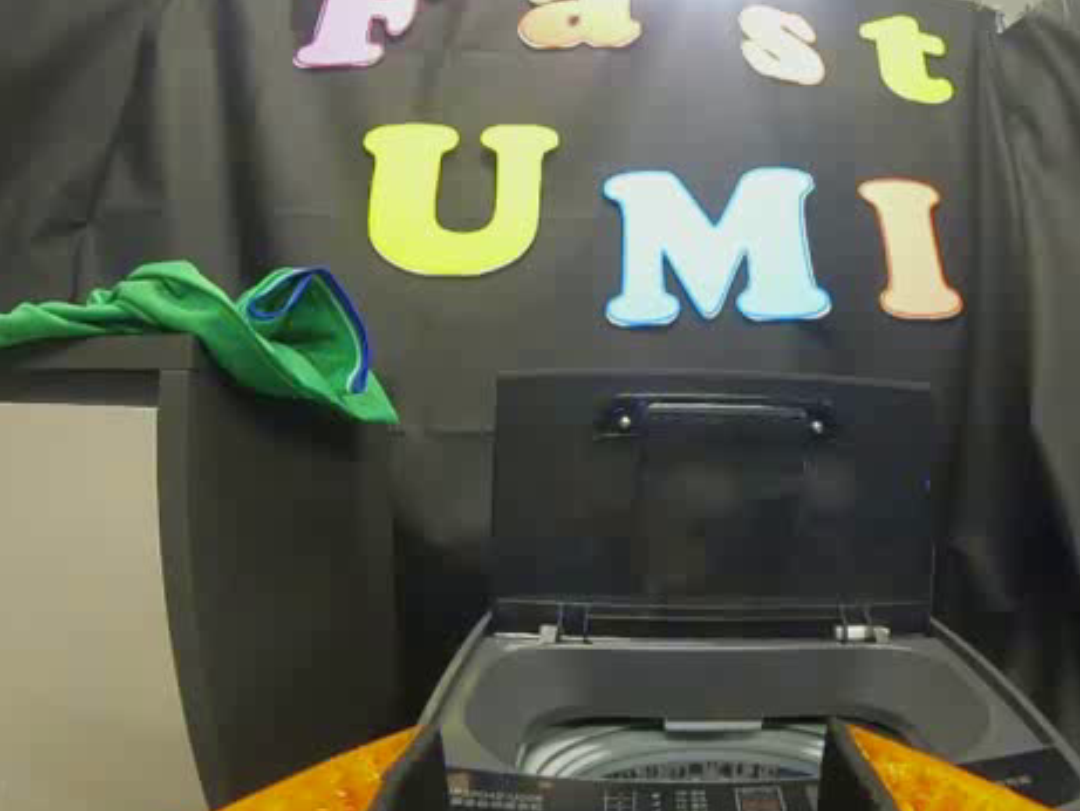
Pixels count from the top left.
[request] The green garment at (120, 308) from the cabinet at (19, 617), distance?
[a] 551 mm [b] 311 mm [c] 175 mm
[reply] c
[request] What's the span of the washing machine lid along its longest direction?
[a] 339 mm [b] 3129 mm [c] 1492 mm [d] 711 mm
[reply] a
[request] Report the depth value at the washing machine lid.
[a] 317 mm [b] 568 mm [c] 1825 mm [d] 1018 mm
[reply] b
